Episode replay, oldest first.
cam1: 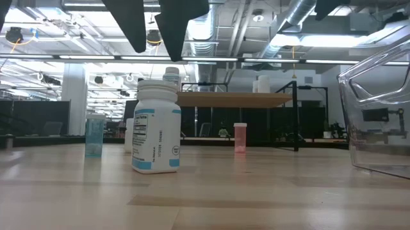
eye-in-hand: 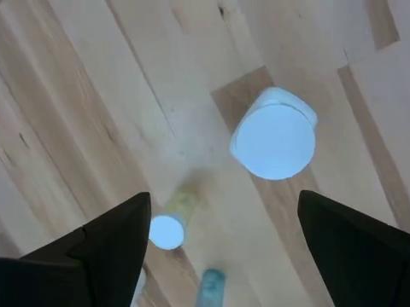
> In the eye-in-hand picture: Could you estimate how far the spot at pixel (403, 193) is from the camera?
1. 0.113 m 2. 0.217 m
2
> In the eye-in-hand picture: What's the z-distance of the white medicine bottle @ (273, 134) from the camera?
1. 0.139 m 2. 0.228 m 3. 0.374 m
1
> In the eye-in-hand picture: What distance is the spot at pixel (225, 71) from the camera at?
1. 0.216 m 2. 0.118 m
1
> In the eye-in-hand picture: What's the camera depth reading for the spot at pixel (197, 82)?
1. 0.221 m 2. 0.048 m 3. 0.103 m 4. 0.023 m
1
